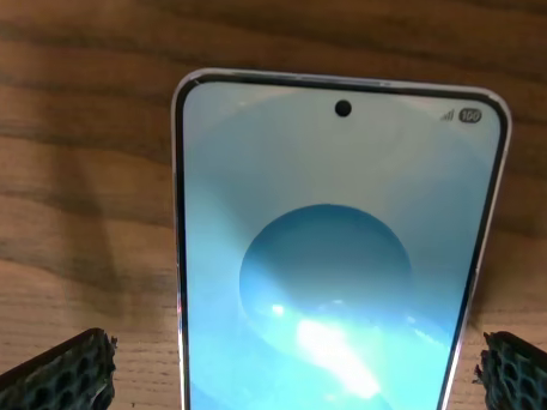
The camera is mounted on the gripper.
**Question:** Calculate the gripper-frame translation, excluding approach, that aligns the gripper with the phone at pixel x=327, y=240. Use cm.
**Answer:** Move 0.8 centimetres to the right and 2.7 centimetres up.

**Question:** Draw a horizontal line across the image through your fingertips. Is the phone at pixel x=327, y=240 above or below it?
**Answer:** In the image, the phone at pixel x=327, y=240 is above the fingertips.

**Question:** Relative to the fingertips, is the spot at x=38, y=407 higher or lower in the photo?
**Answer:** The spot at x=38, y=407 is lower in the photo.

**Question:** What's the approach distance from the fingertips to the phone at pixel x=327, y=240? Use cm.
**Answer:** 0.8 centimetres.

